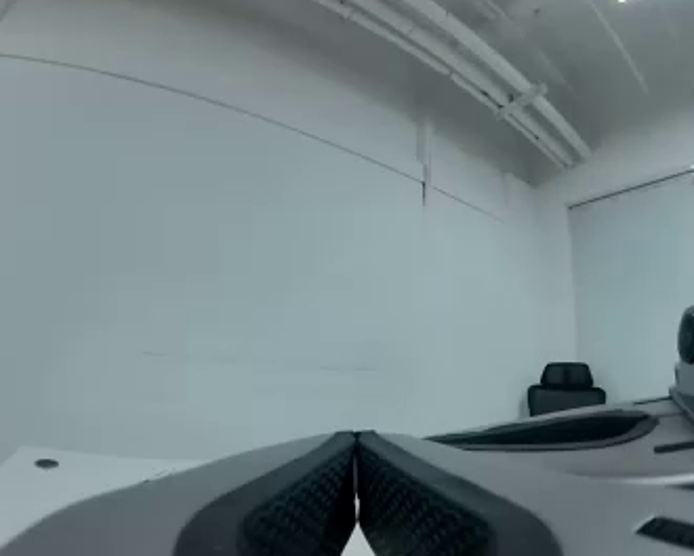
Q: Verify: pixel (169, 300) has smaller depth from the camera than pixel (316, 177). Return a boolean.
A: True
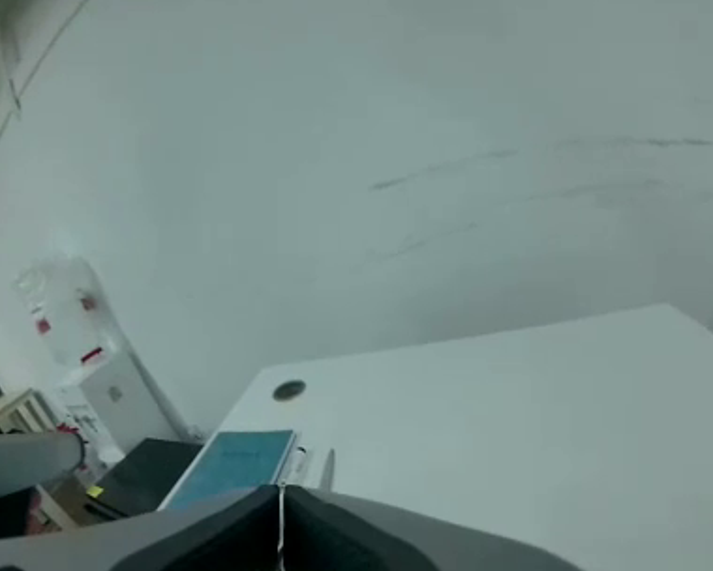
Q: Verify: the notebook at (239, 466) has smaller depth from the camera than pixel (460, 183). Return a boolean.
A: True
